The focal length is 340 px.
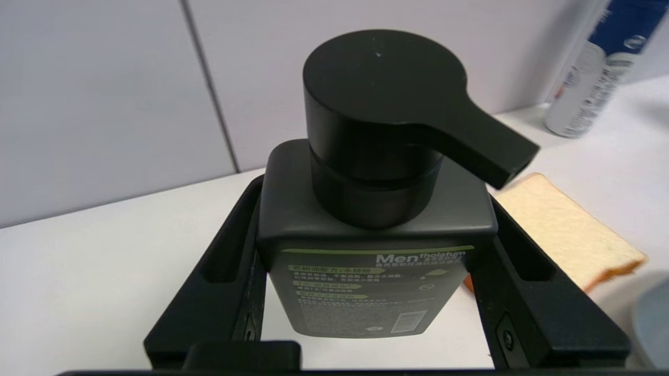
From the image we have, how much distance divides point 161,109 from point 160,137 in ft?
0.103

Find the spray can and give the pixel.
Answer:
(590,89)

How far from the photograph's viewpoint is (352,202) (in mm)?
80

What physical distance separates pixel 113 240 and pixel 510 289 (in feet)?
1.138

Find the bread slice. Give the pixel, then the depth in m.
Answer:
(564, 235), 0.278 m

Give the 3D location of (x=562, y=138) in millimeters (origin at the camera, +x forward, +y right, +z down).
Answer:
(392, 269, -61)

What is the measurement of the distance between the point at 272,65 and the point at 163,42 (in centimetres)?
8.5

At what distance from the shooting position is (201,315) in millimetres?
71

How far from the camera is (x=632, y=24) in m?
0.302

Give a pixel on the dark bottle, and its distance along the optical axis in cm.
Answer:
[366, 271], 9.9 cm

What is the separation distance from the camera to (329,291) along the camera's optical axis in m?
0.111

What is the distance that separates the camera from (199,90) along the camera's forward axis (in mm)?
290

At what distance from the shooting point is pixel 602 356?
0.214 feet

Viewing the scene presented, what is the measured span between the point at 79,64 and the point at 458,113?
293 millimetres

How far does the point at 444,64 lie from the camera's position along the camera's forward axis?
7.2 centimetres

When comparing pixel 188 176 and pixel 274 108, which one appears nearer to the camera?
pixel 274 108

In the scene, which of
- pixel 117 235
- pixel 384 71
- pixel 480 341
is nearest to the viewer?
pixel 384 71

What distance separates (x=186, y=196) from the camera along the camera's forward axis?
35.3 cm

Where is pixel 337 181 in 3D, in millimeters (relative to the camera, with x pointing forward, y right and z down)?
(76, 1, -2)

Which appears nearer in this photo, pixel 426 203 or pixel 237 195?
pixel 426 203
